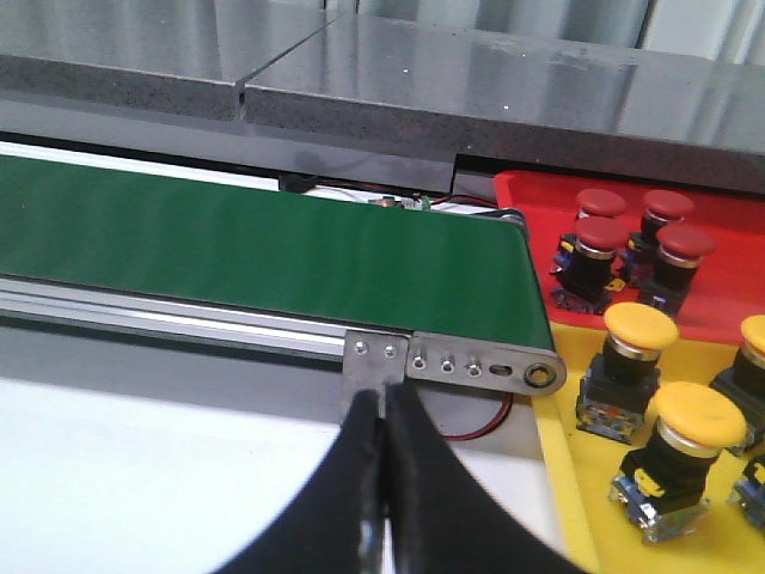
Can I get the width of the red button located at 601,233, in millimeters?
34 mm
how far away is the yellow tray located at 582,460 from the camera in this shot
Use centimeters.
33.1 cm
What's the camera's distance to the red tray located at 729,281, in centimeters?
51.0 cm
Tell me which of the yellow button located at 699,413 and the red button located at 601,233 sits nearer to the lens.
The yellow button
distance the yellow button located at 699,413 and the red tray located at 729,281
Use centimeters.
28.9 cm
